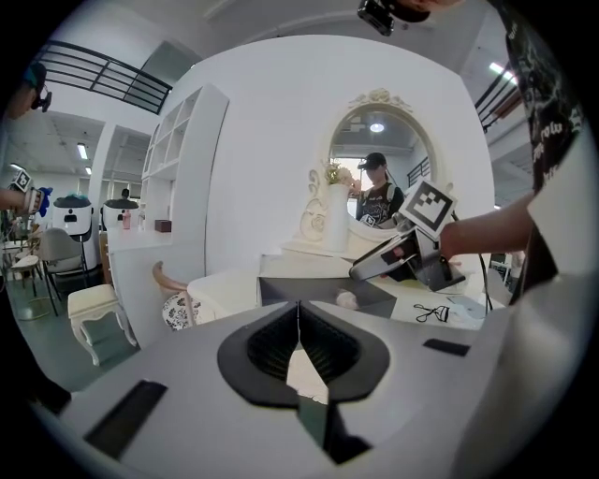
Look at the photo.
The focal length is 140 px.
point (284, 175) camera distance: 646 mm
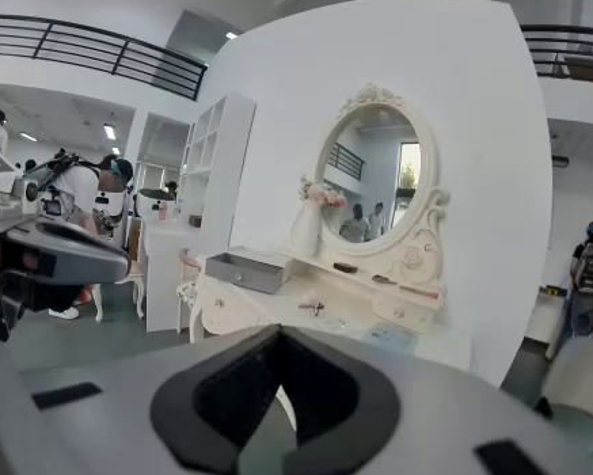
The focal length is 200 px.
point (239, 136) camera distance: 1425 mm
